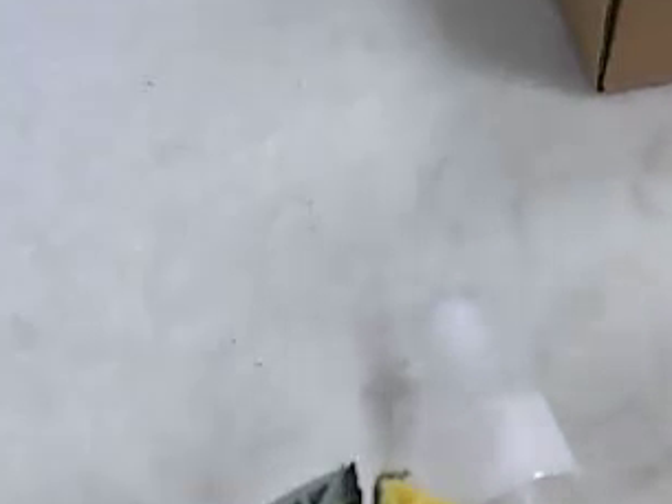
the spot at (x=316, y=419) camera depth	19 centimetres
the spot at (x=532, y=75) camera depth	23 centimetres
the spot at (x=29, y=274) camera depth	21 centimetres
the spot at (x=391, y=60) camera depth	23 centimetres
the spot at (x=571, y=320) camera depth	19 centimetres
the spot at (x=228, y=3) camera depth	25 centimetres
